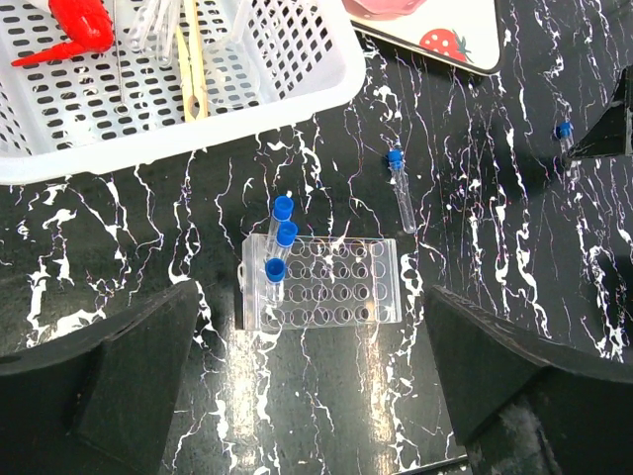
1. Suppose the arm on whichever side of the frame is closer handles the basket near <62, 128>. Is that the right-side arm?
No.
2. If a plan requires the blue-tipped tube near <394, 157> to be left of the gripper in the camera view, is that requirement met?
No.
